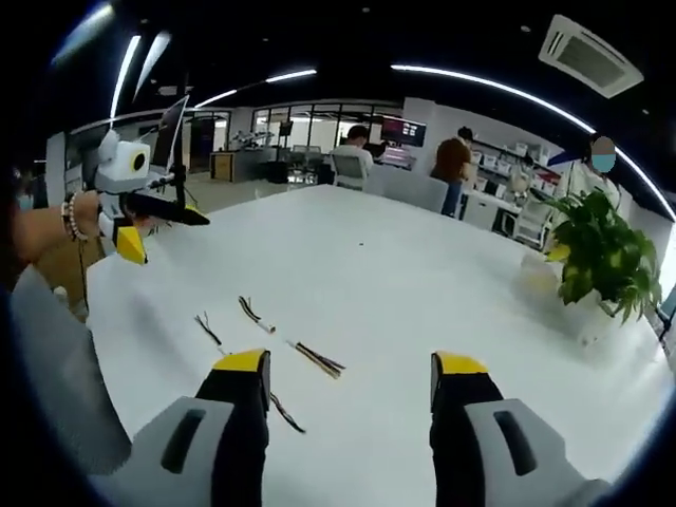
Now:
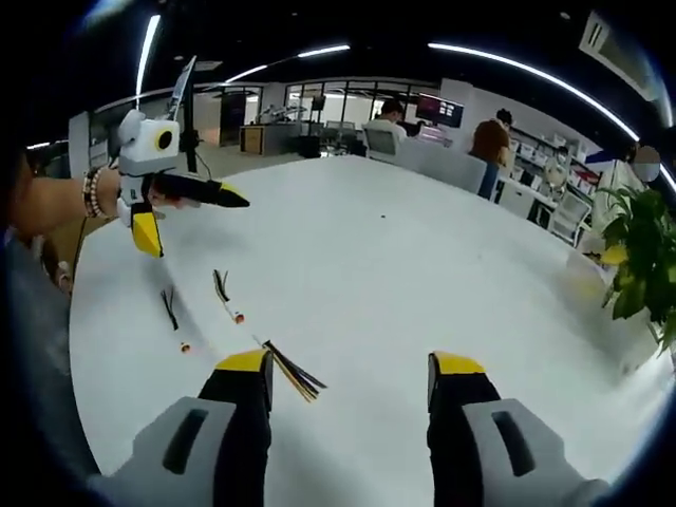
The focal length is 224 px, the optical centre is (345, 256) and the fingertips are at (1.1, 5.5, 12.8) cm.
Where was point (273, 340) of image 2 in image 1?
[300, 342]
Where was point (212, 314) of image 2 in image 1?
[247, 331]
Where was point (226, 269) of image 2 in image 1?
[248, 295]
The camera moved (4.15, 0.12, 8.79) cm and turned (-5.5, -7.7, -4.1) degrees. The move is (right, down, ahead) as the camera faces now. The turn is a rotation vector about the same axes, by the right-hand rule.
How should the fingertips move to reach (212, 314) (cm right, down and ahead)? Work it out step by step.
Match in image 1: (247, 331)
Lens distortion: too large to triangulate
Depth ≈ 20.1 cm
Right of the camera ≈ -14.1 cm
Down from the camera ≈ 6.1 cm
Offset = (right, down, depth) − fingertips = (-14.1, 6.1, 20.1) − (1.1, 5.5, 12.8) = (-15.2, 0.6, 7.3) cm
Between the fingers? no
